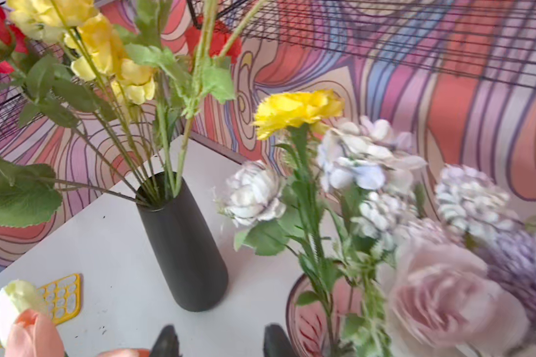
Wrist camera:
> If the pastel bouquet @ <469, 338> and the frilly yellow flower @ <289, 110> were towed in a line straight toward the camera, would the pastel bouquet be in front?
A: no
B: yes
B
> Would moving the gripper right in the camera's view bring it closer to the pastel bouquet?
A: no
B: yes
B
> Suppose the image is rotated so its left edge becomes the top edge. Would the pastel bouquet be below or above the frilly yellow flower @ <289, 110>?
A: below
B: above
A
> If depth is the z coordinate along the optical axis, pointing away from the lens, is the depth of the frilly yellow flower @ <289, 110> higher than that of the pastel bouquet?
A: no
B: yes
B
